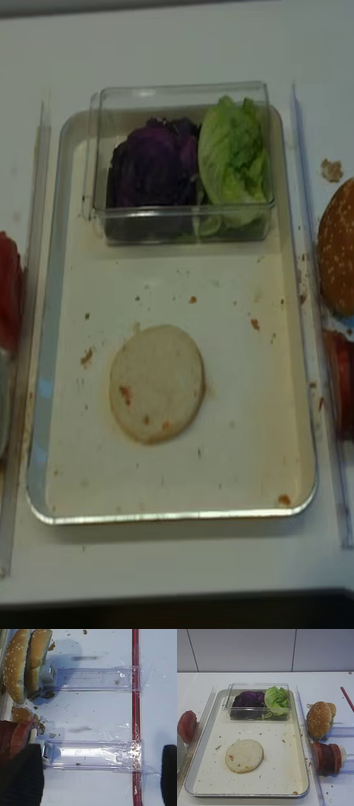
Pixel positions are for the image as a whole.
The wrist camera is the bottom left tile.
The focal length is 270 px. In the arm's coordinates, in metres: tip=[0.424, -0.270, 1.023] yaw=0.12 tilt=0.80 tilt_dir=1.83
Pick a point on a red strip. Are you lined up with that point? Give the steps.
Red strip: at (134, 677)
Spot straight below the gripper: (126, 792)
Offset right in the picture ≈ 0.016 m
Offset up in the picture ≈ 0.152 m
Picture right, in the arm's axes = (cos(yaw), sin(yaw)) = (cos(0.12), sin(0.12)) = (0.993, 0.120)
Picture up, in the arm's axes = (-sin(yaw), cos(yaw)) = (-0.120, 0.993)
Move = offset right * picture right + offset up * picture up = 0.016 * (0.993, 0.120) + 0.152 * (-0.120, 0.993) = (-0.002, 0.153) m
New position = tip + move = (0.424, -0.270) + (-0.002, 0.153) = (0.422, -0.117) m
Distance to move = sqrt((-0.002)^2 + 0.153^2) = 0.153 m
Lined up (within 0.02 m)? 0.153 >= 0.02, so no
